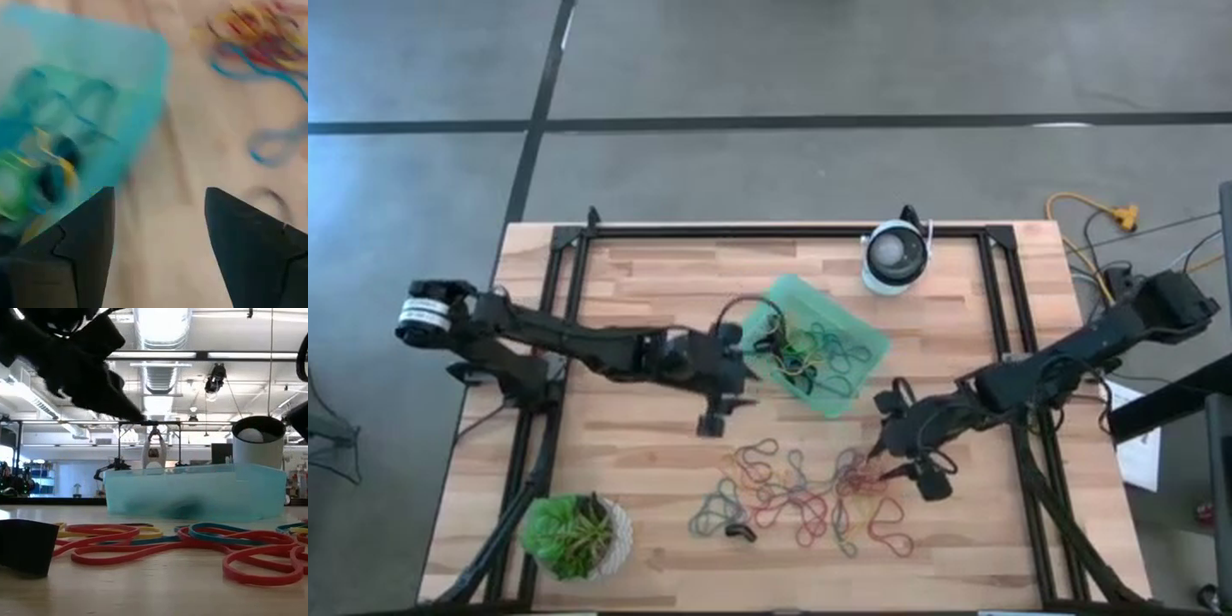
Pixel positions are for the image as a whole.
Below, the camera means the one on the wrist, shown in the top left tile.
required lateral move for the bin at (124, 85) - left
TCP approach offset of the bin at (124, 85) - 19 cm
